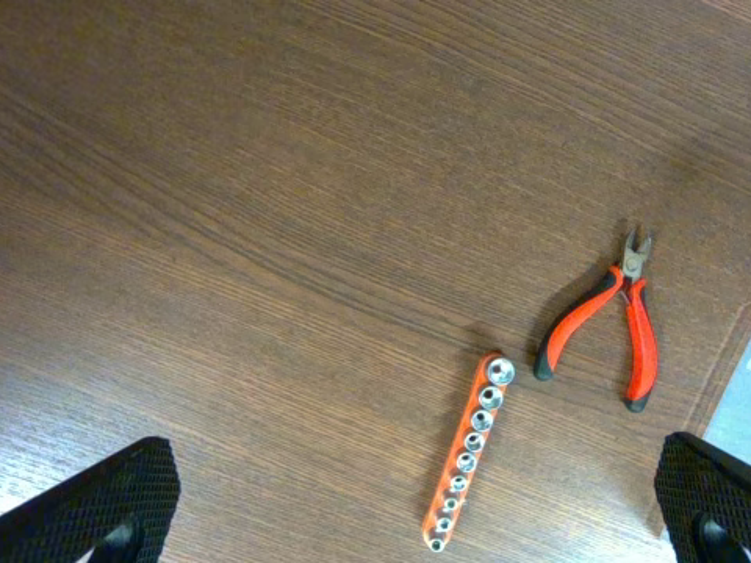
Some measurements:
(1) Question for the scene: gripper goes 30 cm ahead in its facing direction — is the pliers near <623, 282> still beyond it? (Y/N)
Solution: N
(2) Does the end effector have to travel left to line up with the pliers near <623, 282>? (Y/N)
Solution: N
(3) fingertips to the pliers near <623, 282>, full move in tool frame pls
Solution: 12.6 cm to the right, 6.6 cm down, 21.2 cm forward
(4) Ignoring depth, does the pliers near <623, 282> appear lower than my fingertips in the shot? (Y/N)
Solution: N
